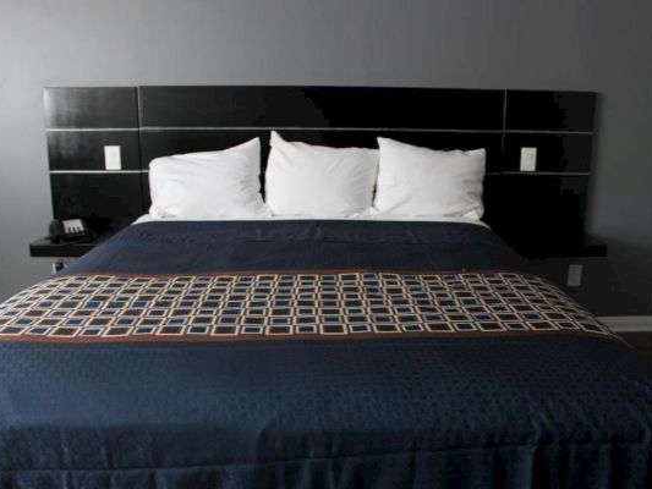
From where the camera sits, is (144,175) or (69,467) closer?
(69,467)

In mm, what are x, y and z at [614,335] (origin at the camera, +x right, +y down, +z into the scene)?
(711, 224, 1500)

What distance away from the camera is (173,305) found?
1643mm

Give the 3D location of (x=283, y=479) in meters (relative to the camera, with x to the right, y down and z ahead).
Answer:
(-0.08, 0.44, 1.15)

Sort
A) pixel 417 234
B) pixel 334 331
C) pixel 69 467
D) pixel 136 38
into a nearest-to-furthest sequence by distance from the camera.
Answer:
pixel 69 467 < pixel 334 331 < pixel 417 234 < pixel 136 38

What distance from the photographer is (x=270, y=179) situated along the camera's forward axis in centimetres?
281

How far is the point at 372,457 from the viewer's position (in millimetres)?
1151

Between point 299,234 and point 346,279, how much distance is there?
602mm

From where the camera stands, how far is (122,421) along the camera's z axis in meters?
1.16

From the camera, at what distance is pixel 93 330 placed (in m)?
1.47

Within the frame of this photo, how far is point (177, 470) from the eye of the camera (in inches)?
45.5

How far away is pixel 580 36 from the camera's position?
297 cm

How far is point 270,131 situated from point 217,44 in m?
0.48

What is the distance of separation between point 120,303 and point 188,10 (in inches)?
69.2

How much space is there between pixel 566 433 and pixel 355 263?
38.9 inches

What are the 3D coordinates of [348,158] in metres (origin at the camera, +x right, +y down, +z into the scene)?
(0.10, -0.39, 2.79)

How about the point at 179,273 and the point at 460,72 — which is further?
the point at 460,72

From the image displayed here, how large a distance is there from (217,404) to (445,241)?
4.53 feet

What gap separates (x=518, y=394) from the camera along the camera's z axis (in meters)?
1.22

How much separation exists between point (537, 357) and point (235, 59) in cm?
214

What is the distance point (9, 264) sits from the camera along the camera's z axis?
313cm

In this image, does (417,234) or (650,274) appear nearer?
(417,234)

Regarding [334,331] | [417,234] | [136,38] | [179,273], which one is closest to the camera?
[334,331]
